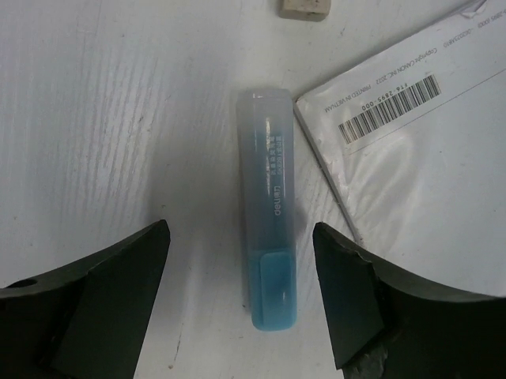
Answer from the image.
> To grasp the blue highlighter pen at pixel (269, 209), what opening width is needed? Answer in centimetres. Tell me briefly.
Best guess: 2.4 cm.
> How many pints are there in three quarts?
Six pints
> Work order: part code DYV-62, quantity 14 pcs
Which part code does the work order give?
DYV-62
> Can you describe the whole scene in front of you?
A translucent, pen-like item with a blue section at one end lies on a pale surface between two dark gripper fingers. To its right is a white, flat item with printed text and a barcode. A small beige block is partly visible at the top edge.
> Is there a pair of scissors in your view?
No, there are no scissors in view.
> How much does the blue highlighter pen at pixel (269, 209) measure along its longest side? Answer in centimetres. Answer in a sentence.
It's about 11.5 cm long.
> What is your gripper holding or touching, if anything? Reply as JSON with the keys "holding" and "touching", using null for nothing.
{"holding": null, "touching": null}
